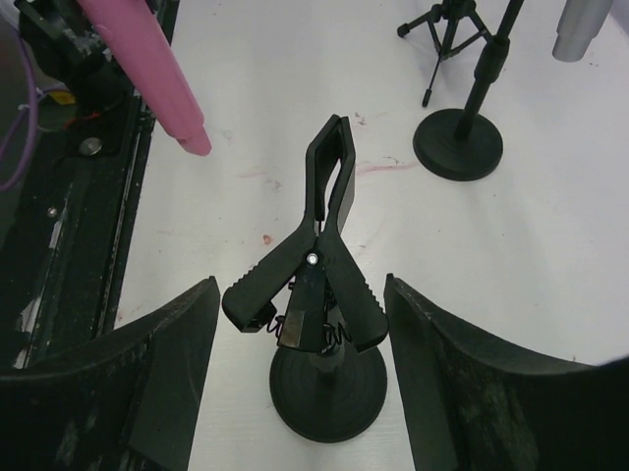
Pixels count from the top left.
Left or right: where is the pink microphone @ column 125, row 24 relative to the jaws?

left

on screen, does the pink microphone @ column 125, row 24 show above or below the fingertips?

above

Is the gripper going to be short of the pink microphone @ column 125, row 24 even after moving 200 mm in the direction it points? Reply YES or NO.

NO

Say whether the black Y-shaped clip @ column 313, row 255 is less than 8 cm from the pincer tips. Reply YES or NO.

YES

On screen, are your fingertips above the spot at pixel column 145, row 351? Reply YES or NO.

YES

